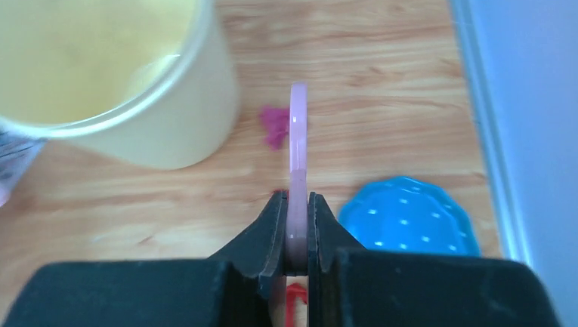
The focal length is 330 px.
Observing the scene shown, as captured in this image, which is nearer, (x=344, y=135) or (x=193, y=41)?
(x=193, y=41)

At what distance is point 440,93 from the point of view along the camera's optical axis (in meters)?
0.50

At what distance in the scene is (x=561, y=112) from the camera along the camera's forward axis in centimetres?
39.4

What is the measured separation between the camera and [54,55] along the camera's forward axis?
0.39 metres

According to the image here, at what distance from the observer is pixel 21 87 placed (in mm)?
334

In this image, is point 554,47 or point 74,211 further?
point 74,211

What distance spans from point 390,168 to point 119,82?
1.423ft

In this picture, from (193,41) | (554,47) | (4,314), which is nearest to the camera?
(193,41)

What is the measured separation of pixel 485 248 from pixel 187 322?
20.28 inches

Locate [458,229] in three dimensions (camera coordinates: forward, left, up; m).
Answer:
(0.442, -0.235, -0.092)

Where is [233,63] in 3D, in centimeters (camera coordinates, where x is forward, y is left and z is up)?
(52.2, 9.0, 16.2)

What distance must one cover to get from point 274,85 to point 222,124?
0.411 feet

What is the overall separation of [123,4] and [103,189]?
10.32 inches

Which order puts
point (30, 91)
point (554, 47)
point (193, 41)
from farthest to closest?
1. point (554, 47)
2. point (30, 91)
3. point (193, 41)

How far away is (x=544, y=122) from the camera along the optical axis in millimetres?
424

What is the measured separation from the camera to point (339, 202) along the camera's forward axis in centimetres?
46.9

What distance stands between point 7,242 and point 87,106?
0.24 m

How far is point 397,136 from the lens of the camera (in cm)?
48.6

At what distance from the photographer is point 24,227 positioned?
480 mm

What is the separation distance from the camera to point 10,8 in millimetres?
335

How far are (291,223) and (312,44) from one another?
0.47m

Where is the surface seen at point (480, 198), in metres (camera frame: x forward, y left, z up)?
(0.462, -0.279, -0.052)

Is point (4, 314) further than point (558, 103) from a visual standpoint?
Yes
